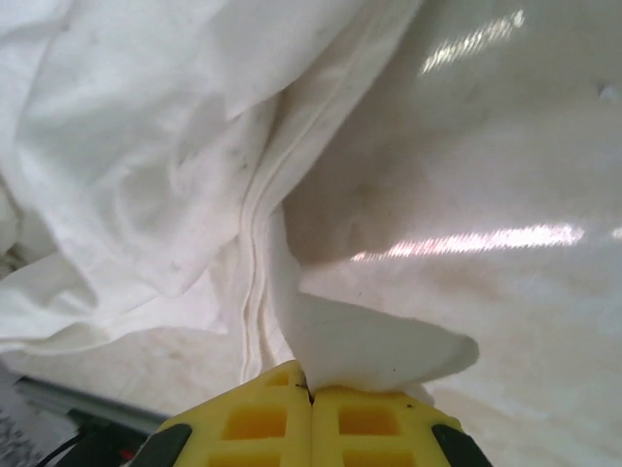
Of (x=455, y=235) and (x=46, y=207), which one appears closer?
(x=455, y=235)

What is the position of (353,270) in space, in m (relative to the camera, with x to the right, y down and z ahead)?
(0.019, 0.015, 0.172)

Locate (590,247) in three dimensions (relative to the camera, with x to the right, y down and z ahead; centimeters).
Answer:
(8.9, 0.3, 12.1)

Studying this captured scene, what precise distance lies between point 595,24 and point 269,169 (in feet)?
0.36

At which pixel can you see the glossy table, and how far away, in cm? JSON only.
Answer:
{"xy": [505, 146], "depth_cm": 11.8}

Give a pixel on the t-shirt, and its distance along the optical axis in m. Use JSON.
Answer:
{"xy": [126, 165], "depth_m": 0.156}

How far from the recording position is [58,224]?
187 millimetres

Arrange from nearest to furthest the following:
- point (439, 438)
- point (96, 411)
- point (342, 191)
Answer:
1. point (439, 438)
2. point (342, 191)
3. point (96, 411)

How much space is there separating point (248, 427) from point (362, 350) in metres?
0.03

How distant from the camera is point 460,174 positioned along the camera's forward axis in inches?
5.07

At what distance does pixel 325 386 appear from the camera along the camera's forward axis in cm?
7.7

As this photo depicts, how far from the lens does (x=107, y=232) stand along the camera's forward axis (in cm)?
17.1

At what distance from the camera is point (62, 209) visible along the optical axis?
0.583 ft

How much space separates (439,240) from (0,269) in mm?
403

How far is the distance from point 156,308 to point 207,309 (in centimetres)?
4.2

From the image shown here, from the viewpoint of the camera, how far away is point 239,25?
4.92 inches

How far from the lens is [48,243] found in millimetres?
311

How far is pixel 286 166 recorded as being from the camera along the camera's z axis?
0.15 meters
